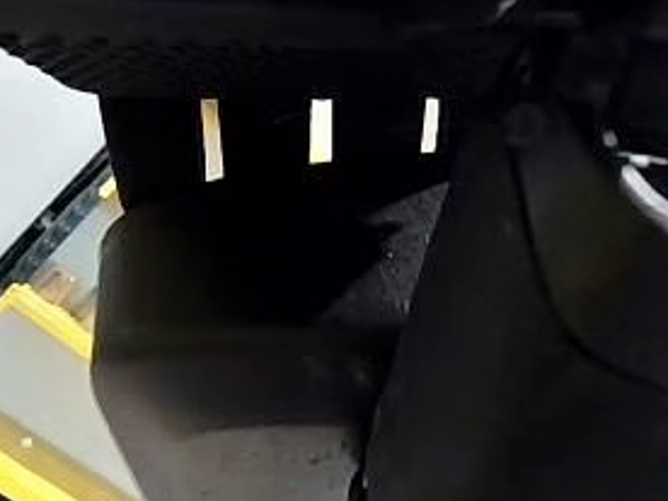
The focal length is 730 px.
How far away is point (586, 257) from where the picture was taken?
6.0 centimetres

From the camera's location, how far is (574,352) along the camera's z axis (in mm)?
63

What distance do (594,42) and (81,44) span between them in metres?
0.05

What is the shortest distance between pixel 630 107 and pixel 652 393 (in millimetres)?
24

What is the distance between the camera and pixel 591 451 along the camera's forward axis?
67mm

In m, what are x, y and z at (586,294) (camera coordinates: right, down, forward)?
(0.021, 0.004, 0.061)

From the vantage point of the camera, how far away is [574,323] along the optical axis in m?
0.06

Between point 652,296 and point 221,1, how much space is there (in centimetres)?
4.2

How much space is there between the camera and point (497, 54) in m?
0.07

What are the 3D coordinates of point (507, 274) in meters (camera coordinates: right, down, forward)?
(0.016, 0.002, 0.067)

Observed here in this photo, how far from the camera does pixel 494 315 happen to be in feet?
0.23

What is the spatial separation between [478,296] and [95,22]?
0.04 meters

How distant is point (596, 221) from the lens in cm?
5.9

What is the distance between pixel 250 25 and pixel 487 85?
0.093 feet

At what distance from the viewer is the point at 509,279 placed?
66mm

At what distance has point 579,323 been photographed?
6.2 centimetres

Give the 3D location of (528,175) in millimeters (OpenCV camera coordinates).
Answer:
(17, -7, 63)
